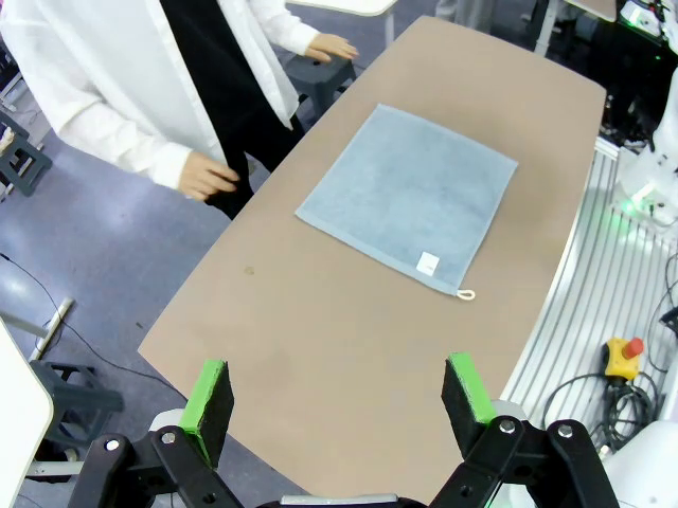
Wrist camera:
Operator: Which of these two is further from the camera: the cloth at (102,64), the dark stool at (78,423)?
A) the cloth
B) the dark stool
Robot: B
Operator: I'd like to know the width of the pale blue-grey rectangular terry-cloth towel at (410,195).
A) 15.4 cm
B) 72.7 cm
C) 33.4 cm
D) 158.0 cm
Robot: C
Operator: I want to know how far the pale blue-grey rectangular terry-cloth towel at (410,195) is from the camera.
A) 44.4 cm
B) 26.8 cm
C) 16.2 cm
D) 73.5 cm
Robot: D
